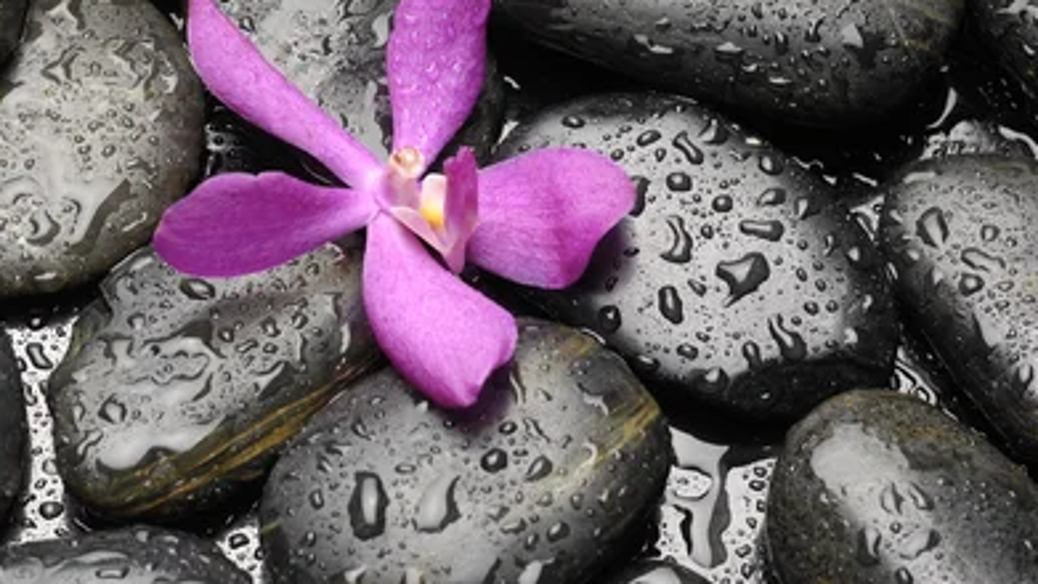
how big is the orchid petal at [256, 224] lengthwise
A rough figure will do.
1 inch.
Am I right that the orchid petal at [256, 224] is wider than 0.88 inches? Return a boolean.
False
